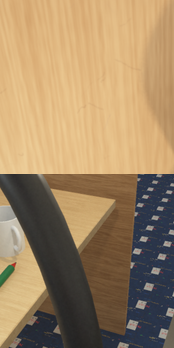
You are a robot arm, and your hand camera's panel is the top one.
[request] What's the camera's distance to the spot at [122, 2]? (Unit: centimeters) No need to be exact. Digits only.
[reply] 17
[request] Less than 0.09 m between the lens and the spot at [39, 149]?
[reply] no
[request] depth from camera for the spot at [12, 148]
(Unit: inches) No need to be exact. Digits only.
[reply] 7
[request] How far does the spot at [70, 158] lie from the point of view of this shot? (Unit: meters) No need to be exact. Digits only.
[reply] 0.19
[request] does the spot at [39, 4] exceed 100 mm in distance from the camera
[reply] yes
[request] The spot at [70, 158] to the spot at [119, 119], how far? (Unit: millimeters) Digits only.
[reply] 33
